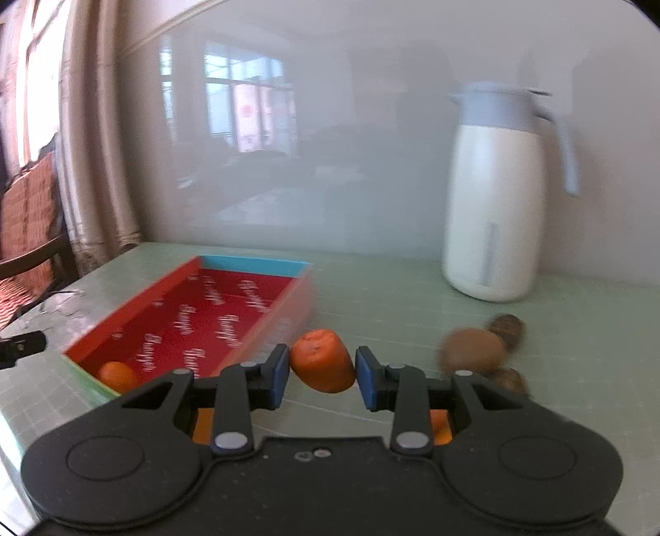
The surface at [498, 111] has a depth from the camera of 25.8cm.
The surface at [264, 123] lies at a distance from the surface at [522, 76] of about 43.3cm.
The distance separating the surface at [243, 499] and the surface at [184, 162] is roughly 68.2cm.
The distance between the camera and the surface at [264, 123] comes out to 48.4cm.
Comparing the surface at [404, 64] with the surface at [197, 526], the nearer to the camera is the surface at [197, 526].
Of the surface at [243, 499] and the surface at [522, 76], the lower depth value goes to the surface at [243, 499].
